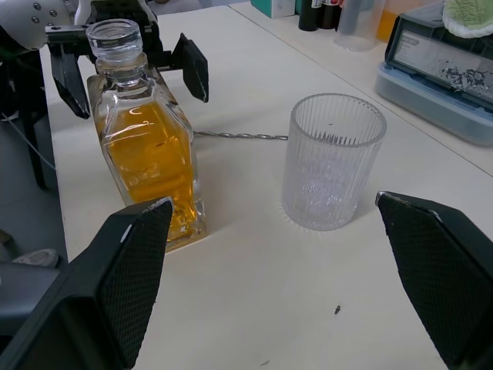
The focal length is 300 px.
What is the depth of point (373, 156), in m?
0.212
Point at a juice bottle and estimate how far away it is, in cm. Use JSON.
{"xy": [142, 127], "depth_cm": 17.7}
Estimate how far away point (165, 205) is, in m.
0.097
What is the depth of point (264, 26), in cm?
59.0
